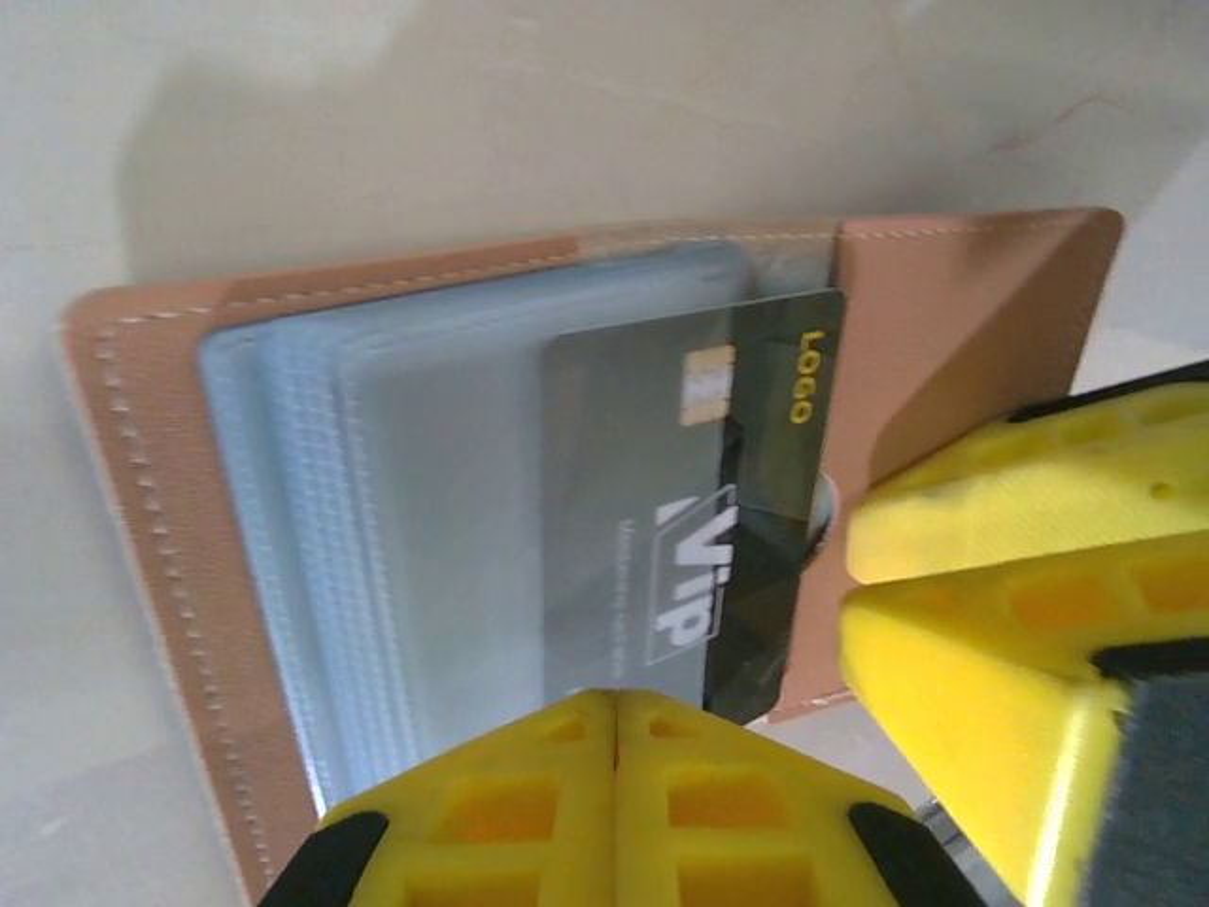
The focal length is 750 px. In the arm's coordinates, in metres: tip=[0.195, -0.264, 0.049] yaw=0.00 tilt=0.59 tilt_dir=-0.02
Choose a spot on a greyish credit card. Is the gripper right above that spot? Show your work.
Greyish credit card: at (686, 420)
Spot straight below the gripper: (547, 648)
Error right in the image ≈ 0.023 m
Error up in the image ≈ 0.030 m
Image right, in the arm's axes = (cos(yaw), sin(yaw)) = (cos(0.00), sin(0.00)) = (1.000, 0.000)
Image up, in the arm's axes = (-sin(yaw), cos(yaw)) = (0.000, 1.000)
Move = error right * image right + error up * image up = 0.023 * (1.000, 0.000) + 0.030 * (0.000, 1.000) = (0.023, 0.030) m
Target = tip + move = (0.195, -0.264) + (0.023, 0.030) = (0.218, -0.234) m
Distance to move = sqrt(0.023^2 + 0.030^2) = 0.038 m
Lined up (within 0.02 m)? 0.038 >= 0.02, so no
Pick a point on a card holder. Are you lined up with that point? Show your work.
Card holder: at (971, 310)
Spot straight below the gripper: (547, 648)
Error right in the image ≈ 0.082 m
Error up in the image ≈ 0.037 m
Image right, in the arm's axes = (cos(yaw), sin(yaw)) = (cos(0.00), sin(0.00)) = (1.000, 0.000)
Image up, in the arm's axes = (-sin(yaw), cos(yaw)) = (0.000, 1.000)
Move = error right * image right + error up * image up = 0.082 * (1.000, 0.000) + 0.037 * (0.000, 1.000) = (0.082, 0.037) m
Target = tip + move = (0.195, -0.264) + (0.082, 0.037) = (0.277, -0.227) m
Distance to move = sqrt(0.082^2 + 0.037^2) = 0.090 m
Lined up (within 0.02 m)? 0.090 >= 0.02, so no
